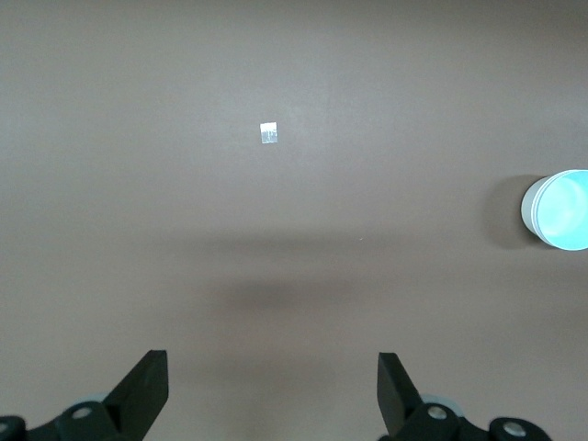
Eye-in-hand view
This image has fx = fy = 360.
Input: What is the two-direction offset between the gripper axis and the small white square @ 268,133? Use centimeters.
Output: left 3.3 centimeters, up 16.7 centimeters
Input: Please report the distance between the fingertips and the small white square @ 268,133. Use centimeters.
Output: 43.0 centimeters
